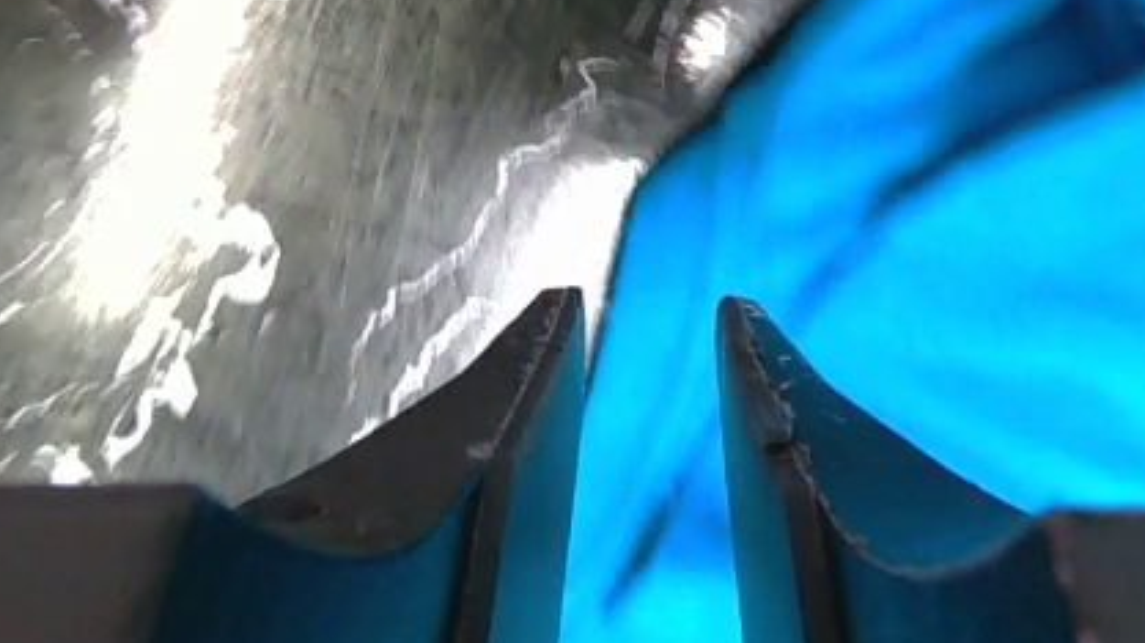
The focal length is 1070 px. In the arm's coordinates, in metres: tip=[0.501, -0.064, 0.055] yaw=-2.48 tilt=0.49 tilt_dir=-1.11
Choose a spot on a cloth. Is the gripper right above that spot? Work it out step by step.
Cloth: pixel (1088, 210)
Where the gripper would land: (622, 189)
Error right in the picture ~ 0.083 m
Error up in the picture ~ -0.001 m
Picture right, in the arm's axes = (cos(yaw), sin(yaw)) = (cos(-2.48), sin(-2.48)) = (-0.789, -0.614)
Picture up, in the arm's axes = (-sin(yaw), cos(yaw)) = (0.614, -0.789)
Move = error right * picture right + error up * picture up = 0.083 * (-0.789, -0.614) + (-0.001) * (0.614, -0.789) = (-0.066, -0.050) m
Target = tip + move = (0.501, -0.064) + (-0.066, -0.050) = (0.435, -0.114) m
Distance to move = sqrt((-0.066)**2 + (-0.050)**2) = 0.083 m
Lined up (within 0.02 m)? 0.083 >= 0.02, so no
